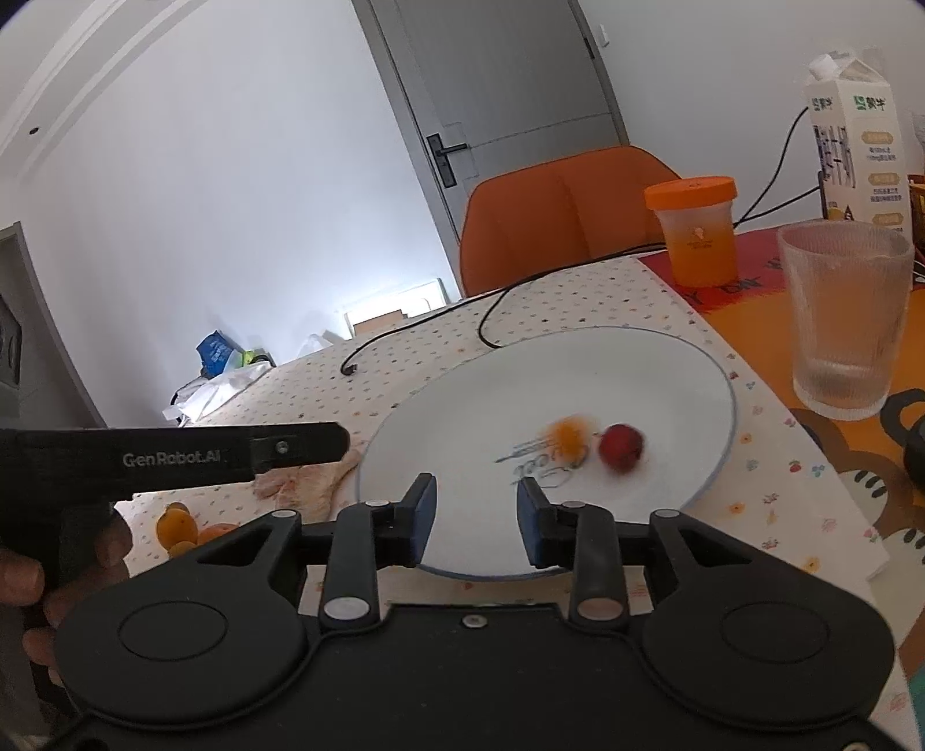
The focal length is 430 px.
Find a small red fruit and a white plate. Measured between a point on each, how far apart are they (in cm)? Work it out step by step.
Small red fruit: at (621, 444), depth ≈ 20.5 cm
White plate: at (473, 428), depth ≈ 28.5 cm
Difference across the image ≈ 7.4 cm
Depth difference = 28.5 - 20.5 = 8.0 cm
Distance = √(difference across the image² + depth difference²) = √(7.4² + 8.0²) = 10.9 cm
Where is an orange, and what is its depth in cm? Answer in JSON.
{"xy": [174, 528], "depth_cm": 26.6}
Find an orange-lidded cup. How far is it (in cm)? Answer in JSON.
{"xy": [692, 209], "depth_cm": 35.7}
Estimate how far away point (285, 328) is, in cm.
192.8
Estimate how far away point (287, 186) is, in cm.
162.4
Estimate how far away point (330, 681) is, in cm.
4.1
